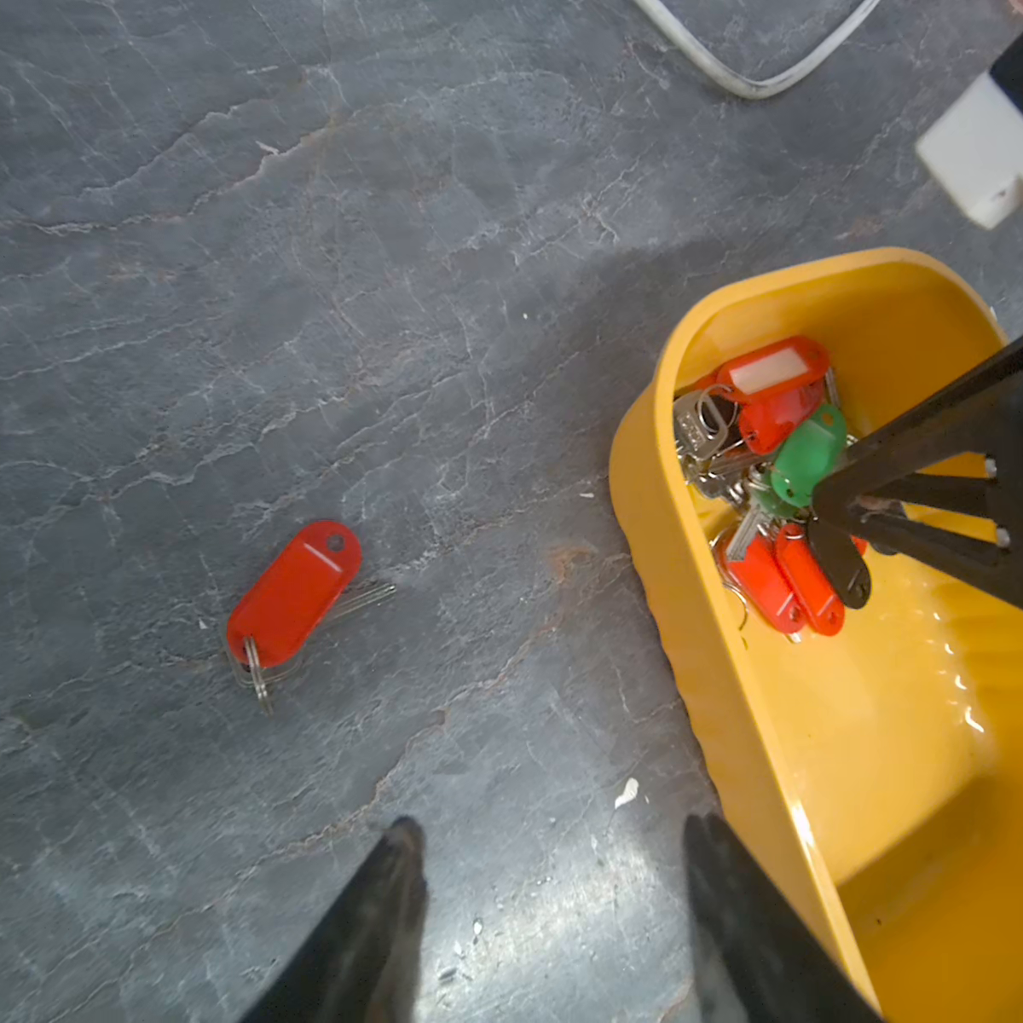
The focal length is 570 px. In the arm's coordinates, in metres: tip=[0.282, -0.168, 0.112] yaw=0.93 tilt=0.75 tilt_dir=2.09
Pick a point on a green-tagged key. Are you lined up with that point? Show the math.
Green-tagged key: at (812, 449)
Spot straight below the gripper: (447, 741)
Offset right in the picture ≈ 0.145 m
Offset up in the picture ≈ 0.105 m
Picture right, in the arm's axes = (cos(yaw), sin(yaw)) = (cos(0.93), sin(0.93)) = (0.598, 0.802)
Picture up, in the arm's axes = (-sin(yaw), cos(yaw)) = (-0.802, 0.598)
Move = offset right × picture right + offset up × picture up = 0.145 × (0.598, 0.802) + 0.105 × (-0.802, 0.598) = (0.002, 0.179) m
Target = tip + move = (0.282, -0.168) + (0.002, 0.179) = (0.284, 0.011) m
Length of the move = √(0.002² + 0.179²) = 0.179 m
Lined up (within 0.02 m)? 0.179 ≥ 0.02, so no
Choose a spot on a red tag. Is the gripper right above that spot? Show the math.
Red tag: at (307, 577)
Spot straight below the gripper: (447, 741)
Offset right in the picture ≈ -0.048 m
Offset up in the picture ≈ 0.051 m
Picture right, in the arm's axes = (cos(yaw), sin(yaw)) = (cos(0.93), sin(0.93)) = (0.598, 0.802)
Picture up, in the arm's axes = (-sin(yaw), cos(yaw)) = (-0.802, 0.598)
Move = offset right × picture right + offset up × picture up = -0.048 × (0.598, 0.802) + 0.051 × (-0.802, 0.598) = (-0.070, -0.008) m
Target = tip + move = (0.282, -0.168) + (-0.070, -0.008) = (0.212, -0.176) m
Length of the move = √((-0.070)² + (-0.008)²) = 0.070 m
Lined up (within 0.02 m)? 0.070 ≥ 0.02, so no
